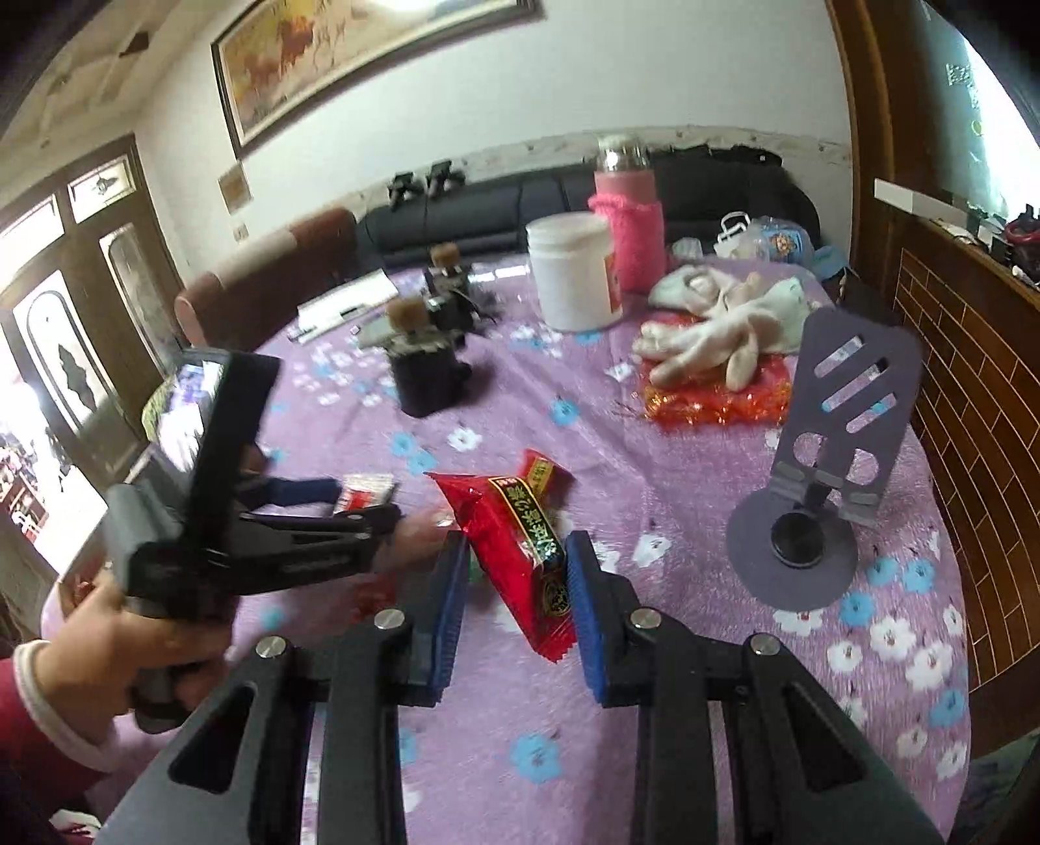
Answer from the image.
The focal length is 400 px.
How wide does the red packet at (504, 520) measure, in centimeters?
around 2.3 centimeters
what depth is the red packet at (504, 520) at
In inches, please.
around 4.3 inches
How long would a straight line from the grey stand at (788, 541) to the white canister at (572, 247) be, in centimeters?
around 29.0 centimeters
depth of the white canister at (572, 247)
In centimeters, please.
around 32.8 centimeters
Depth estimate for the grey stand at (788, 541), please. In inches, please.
around 6.7 inches
